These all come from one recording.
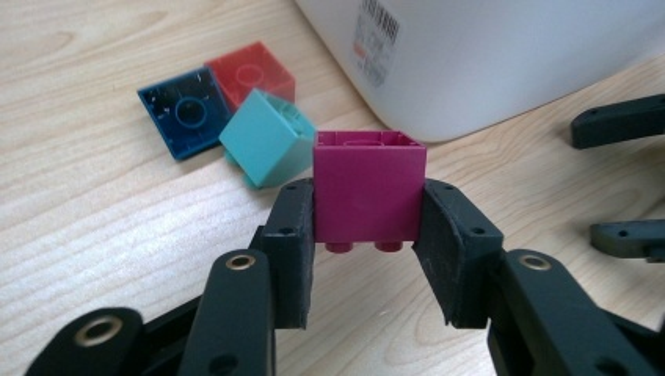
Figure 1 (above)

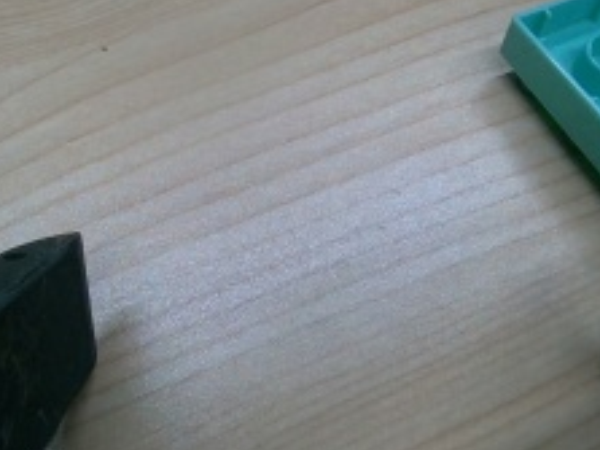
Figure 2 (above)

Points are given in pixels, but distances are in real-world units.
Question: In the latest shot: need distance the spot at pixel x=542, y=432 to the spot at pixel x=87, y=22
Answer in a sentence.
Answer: The straight-line distance between the spot at pixel x=542, y=432 and the spot at pixel x=87, y=22 is 12.5 cm.

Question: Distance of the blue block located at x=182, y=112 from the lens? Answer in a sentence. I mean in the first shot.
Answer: By my estimate, the blue block located at x=182, y=112 is 14.9 cm from the camera.

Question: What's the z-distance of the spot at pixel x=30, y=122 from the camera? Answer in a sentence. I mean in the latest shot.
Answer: The distance from the camera to the spot at pixel x=30, y=122 comes out to 12.0 cm.

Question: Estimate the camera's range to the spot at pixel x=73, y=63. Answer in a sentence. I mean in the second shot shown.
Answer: Seen from the camera, the spot at pixel x=73, y=63 lies at a depth of 12.8 cm.

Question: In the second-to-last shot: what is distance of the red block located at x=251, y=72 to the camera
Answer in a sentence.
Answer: Relative to the camera, the red block located at x=251, y=72 sits at a depth of 16.3 cm.

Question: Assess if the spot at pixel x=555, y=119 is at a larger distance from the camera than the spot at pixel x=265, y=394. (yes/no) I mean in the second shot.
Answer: yes

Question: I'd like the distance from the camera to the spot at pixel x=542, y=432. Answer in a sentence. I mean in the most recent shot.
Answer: From the lens, the spot at pixel x=542, y=432 is about 9.3 cm away.

